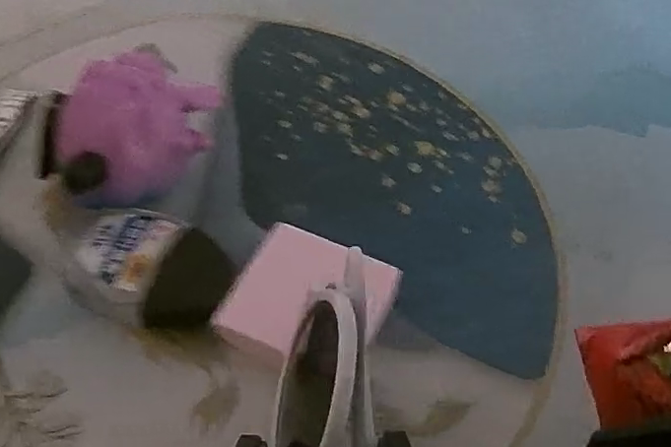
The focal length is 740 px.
In the image, the purple plush toy is, relative to the pink block at pixel column 259, row 315, on the left.
In image terms, the vertical direction the pink block at pixel column 259, row 315 must move to reach the purple plush toy is up.
